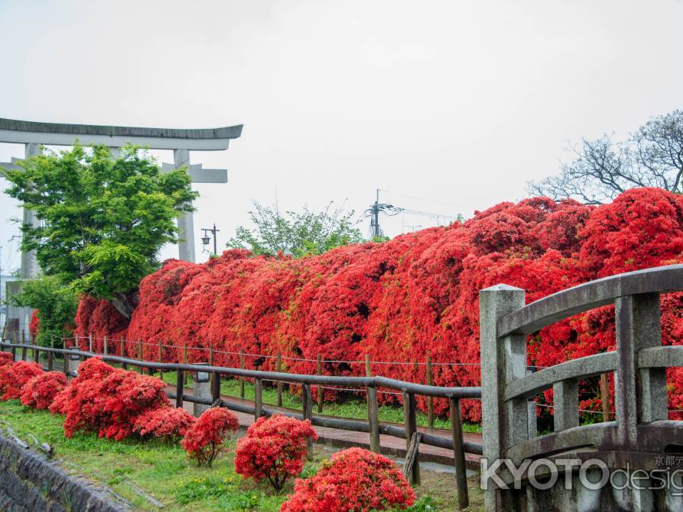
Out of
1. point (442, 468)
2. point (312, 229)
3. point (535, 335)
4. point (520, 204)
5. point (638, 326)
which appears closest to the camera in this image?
point (638, 326)

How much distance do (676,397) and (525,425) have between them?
235 centimetres

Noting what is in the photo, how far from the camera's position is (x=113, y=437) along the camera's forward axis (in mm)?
8926

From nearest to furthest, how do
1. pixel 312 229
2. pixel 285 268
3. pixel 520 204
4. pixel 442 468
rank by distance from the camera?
pixel 442 468 → pixel 520 204 → pixel 285 268 → pixel 312 229

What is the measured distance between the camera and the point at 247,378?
16.2m

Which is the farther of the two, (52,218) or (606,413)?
(52,218)

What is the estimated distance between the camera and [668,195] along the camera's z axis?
8.05 metres

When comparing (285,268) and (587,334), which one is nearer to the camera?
(587,334)

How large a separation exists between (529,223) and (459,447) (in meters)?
5.07

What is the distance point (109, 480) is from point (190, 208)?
18932mm

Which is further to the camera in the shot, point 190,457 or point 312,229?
point 312,229

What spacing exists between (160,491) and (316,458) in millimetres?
1775

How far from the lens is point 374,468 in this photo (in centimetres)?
476

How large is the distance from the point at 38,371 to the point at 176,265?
7.88 meters

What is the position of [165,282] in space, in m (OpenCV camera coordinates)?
(-5.38, 0.80, 20.50)

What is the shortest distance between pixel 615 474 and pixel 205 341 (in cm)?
1424

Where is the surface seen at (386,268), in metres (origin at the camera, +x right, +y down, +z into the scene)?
(0.81, 0.22, 12.23)

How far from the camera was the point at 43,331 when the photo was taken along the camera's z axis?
28.7 metres

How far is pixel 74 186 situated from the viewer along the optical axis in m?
22.4

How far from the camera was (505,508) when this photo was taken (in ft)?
16.0

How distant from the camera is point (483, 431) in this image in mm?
5032

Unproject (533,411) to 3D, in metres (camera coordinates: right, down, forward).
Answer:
(1.45, 1.17, 5.06)

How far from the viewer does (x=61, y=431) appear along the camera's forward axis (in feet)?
31.5
